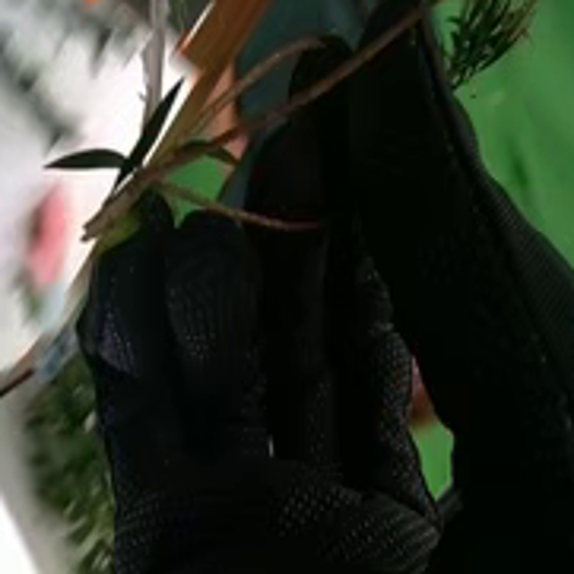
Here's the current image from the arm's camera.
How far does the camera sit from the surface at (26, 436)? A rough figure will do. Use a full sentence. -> The range from the camera to the surface at (26, 436) is 241 cm.
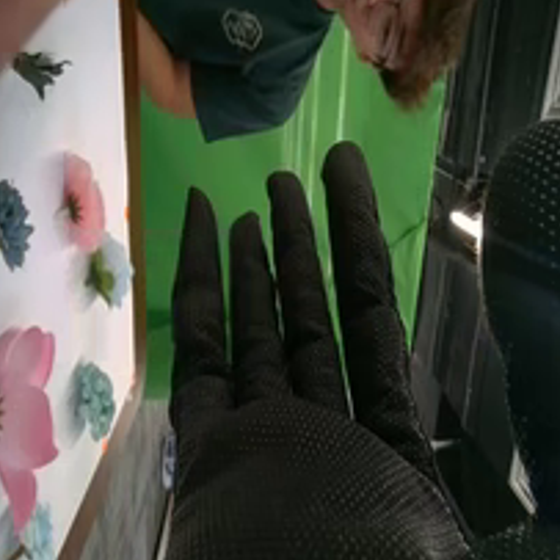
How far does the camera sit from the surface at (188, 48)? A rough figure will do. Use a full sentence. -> The range from the camera to the surface at (188, 48) is 66 cm.
